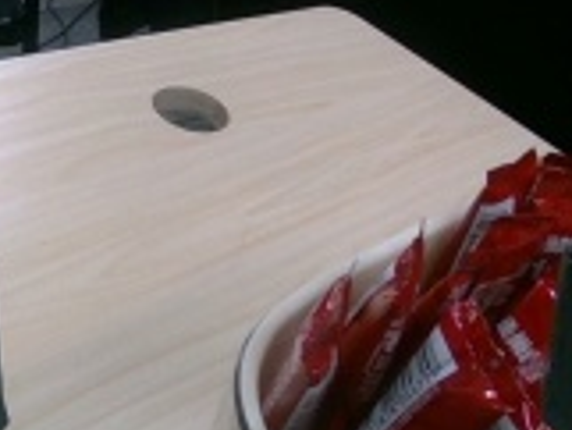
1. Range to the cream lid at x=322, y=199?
not found
